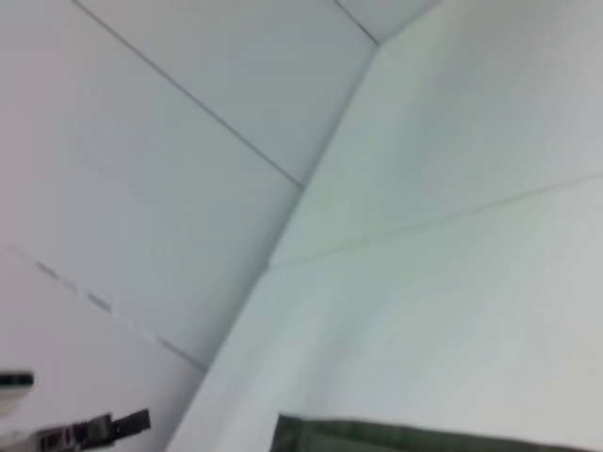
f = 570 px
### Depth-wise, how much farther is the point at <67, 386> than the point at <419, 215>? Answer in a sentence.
I'd say 22.6 cm.

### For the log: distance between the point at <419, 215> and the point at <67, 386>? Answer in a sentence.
I'd say 63.4 cm.

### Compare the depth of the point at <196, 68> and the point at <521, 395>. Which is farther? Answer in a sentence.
The point at <196, 68> is the farther one.

